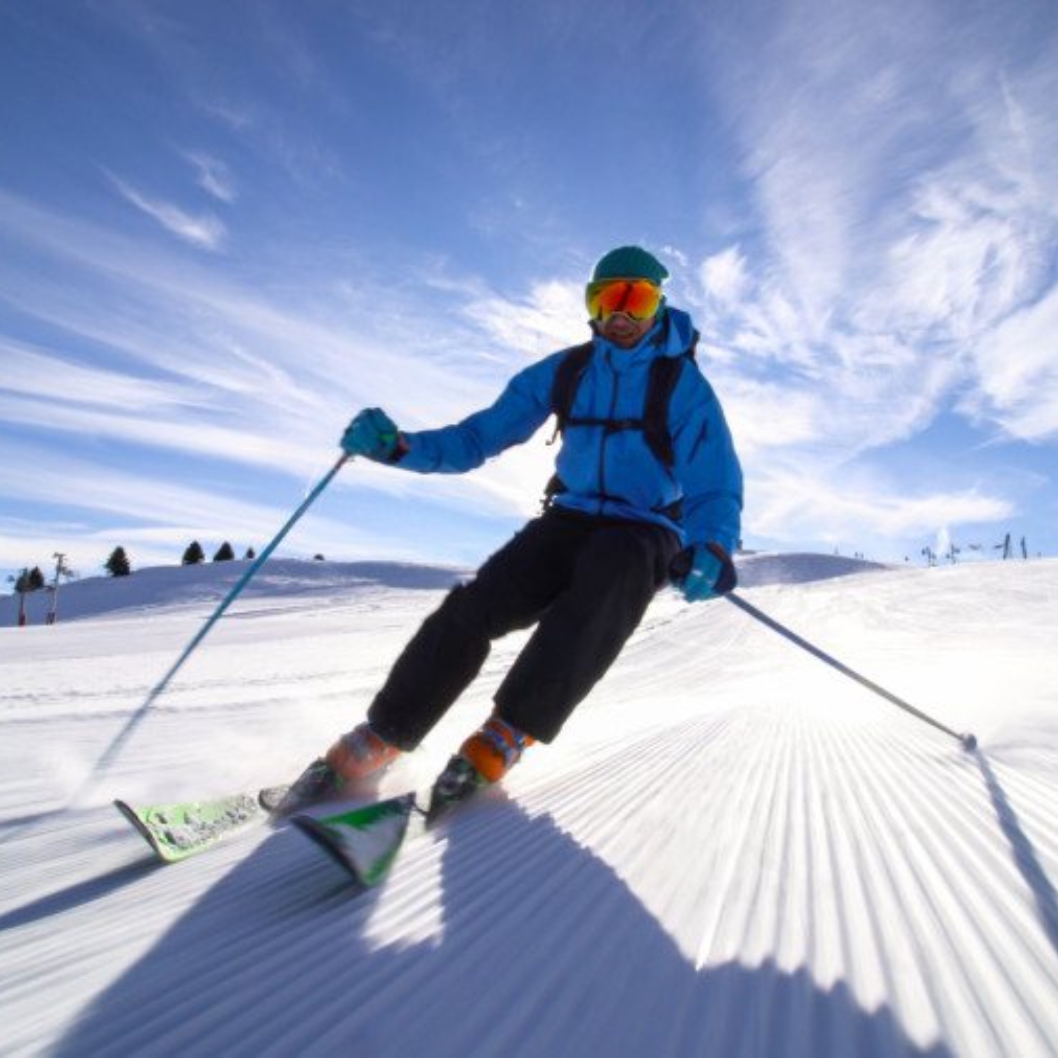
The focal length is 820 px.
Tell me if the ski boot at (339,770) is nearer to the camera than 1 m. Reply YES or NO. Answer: NO
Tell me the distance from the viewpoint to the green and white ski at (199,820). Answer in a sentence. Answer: Its depth is about 1.93 m.
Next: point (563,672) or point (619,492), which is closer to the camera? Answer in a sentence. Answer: The nearer one is point (563,672).
